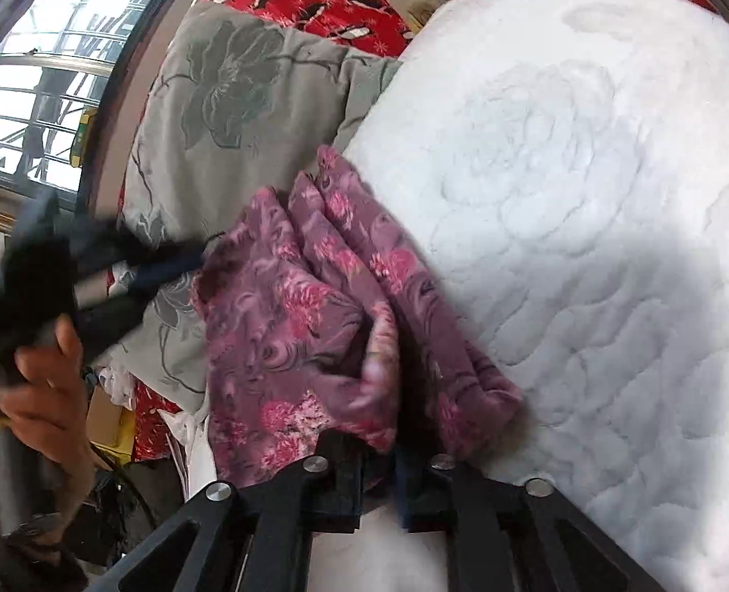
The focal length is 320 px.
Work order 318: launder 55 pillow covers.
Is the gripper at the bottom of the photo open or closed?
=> Mostly closed, with a small gap
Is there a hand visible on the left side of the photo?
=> Yes, a hand is visible on the left side.
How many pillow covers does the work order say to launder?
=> The work order says to launder 55 pillow covers.
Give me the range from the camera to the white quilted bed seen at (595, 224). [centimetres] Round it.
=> Approximately 8 cm.
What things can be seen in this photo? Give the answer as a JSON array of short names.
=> ["folded purple floral cloth", "white quilted bedding", "grey flowered pillow", "red patterned fabric", "window with bars", "black gripper jaws", "hand holding a black device"]
